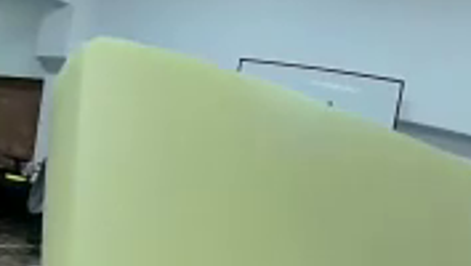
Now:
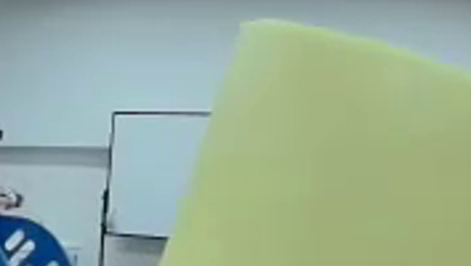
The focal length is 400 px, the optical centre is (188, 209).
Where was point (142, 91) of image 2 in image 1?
[269, 41]
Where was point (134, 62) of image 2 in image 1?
[264, 12]
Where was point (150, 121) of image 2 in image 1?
[275, 71]
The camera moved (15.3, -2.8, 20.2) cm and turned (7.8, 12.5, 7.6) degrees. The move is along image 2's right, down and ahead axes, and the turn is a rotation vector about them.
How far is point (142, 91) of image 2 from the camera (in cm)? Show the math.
In image 1: (269, 41)
Lens distortion: too large to triangulate
Depth ≈ 291.6 cm
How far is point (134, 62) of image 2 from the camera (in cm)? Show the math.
In image 1: (264, 12)
Lens distortion: too large to triangulate
Depth ≈ 292.3 cm
